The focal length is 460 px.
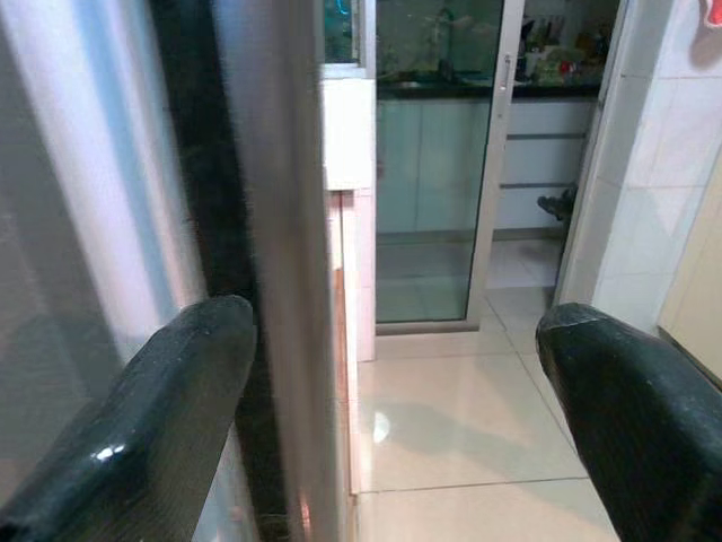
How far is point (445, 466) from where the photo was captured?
105.7 centimetres

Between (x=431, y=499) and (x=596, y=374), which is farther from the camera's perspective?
(x=431, y=499)

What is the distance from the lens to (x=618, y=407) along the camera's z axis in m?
0.071

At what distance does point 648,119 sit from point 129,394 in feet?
4.276

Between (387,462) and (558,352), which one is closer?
(558,352)

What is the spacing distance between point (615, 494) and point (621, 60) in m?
1.323

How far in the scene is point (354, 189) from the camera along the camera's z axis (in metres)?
0.654

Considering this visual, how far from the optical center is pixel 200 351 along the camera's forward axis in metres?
0.074

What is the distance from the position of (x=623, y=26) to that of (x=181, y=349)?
135.7cm

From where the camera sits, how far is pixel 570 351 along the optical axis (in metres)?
0.086

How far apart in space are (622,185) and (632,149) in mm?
90

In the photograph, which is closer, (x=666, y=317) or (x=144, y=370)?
(x=144, y=370)

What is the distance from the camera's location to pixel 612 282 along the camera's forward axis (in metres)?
1.274

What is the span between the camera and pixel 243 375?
0.091 m

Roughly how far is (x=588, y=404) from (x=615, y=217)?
1279mm

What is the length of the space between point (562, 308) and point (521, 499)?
3.470ft

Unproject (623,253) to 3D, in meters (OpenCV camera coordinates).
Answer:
(0.701, -0.047, 1.234)

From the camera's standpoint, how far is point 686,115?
42.74 inches

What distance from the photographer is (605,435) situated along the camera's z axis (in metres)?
0.074

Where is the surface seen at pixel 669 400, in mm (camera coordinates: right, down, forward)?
(44, 18, 65)

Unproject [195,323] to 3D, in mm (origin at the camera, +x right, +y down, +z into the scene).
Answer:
(-29, 9, 80)
